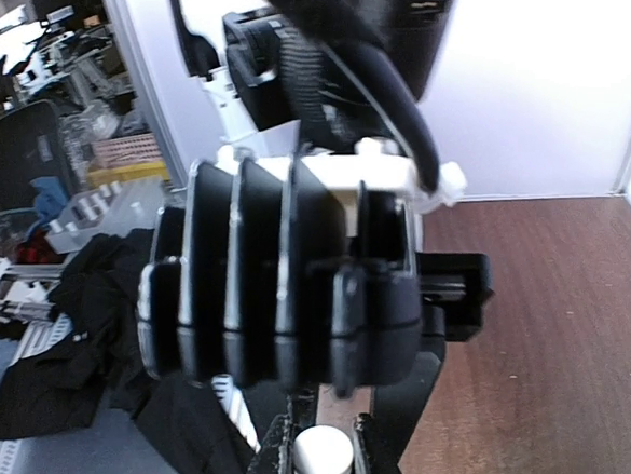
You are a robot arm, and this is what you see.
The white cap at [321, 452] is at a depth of 7.7 cm.
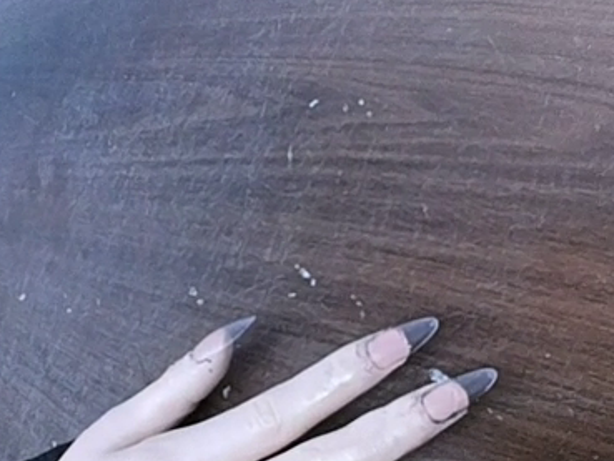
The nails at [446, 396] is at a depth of 13.8 cm.
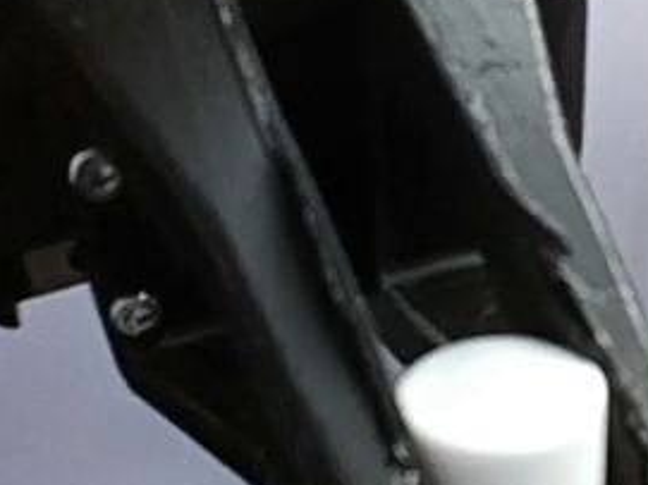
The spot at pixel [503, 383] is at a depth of 6.0 cm.
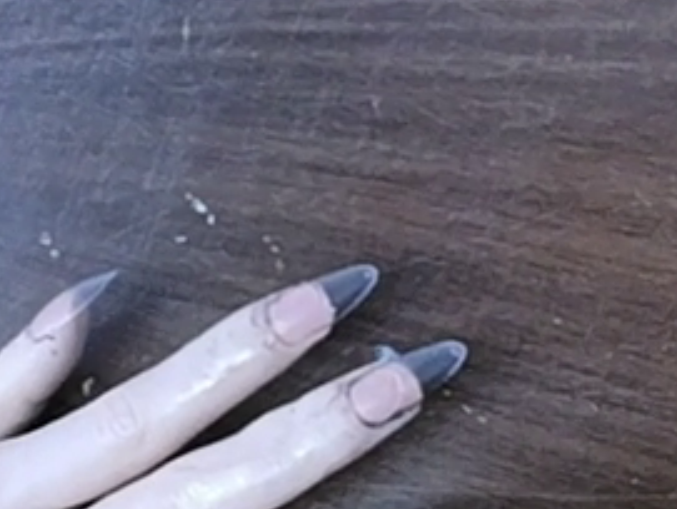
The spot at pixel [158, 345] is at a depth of 18.8 cm.
